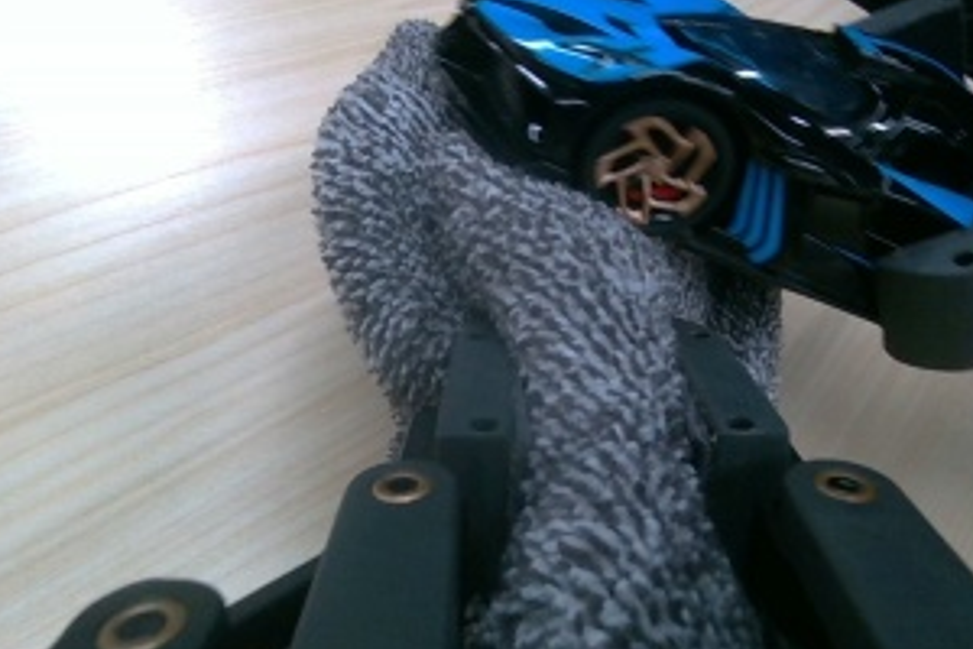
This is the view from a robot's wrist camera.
Relative to the camera, the grey cloth at [614, 631] sits at a depth of 55 mm.
The span of the wheel at [660, 160] from edge to edge is 21 mm.
The photo places the car at [789, 144] at a depth of 102 mm.
The vector from the wheel at [660, 160] to the grey cloth at [614, 631] has a length of 71 mm.
